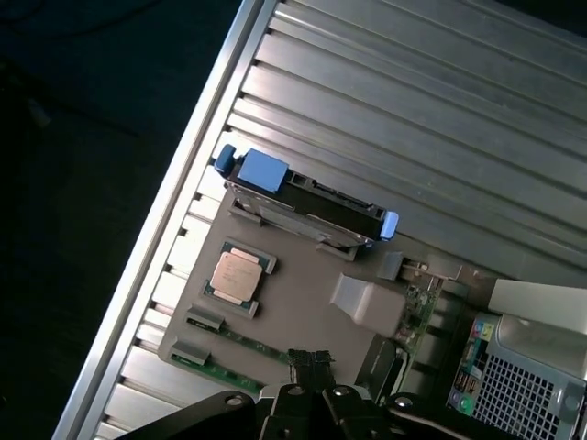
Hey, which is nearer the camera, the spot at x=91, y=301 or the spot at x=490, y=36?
The spot at x=490, y=36.
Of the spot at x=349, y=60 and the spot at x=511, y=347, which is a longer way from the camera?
The spot at x=349, y=60.
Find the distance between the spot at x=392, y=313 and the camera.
23.2 centimeters.
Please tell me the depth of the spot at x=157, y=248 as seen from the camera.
37.2 centimeters.
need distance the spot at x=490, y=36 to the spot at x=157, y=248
44.3 centimeters.
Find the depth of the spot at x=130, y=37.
126.5 centimeters.
